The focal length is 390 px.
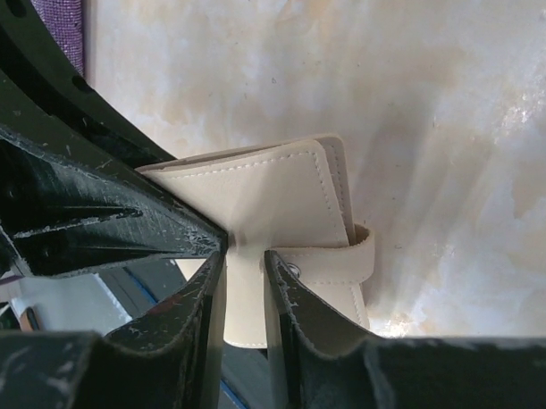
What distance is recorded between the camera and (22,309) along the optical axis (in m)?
0.769

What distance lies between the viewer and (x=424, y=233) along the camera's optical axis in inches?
6.55

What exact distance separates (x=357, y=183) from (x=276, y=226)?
0.192 ft

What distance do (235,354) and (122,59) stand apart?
0.791 ft

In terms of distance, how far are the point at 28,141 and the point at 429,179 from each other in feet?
0.480

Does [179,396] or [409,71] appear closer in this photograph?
[179,396]

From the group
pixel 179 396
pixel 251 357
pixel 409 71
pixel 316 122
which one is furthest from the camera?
pixel 251 357

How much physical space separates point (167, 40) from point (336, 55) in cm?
13.2

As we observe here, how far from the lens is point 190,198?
0.141 meters

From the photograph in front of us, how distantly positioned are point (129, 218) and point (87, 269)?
0.104ft

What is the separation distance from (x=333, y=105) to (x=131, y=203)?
10.1cm

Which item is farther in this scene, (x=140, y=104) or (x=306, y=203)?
(x=140, y=104)

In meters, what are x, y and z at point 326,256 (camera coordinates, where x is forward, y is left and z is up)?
(0.144, -0.020, -0.019)

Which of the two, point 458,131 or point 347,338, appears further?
point 458,131

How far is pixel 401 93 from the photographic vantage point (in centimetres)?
15.8

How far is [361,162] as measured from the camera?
17.8 centimetres

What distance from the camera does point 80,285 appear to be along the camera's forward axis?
1.581ft

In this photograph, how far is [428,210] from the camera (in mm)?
163

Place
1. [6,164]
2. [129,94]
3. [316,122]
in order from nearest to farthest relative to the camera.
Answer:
1. [6,164]
2. [316,122]
3. [129,94]

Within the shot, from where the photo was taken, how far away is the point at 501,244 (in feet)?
0.482

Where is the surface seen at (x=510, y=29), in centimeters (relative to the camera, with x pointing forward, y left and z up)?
(12.9, -7.8, 5.8)

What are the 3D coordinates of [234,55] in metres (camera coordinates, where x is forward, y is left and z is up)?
(0.215, 0.022, 0.083)

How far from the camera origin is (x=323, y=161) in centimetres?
12.4
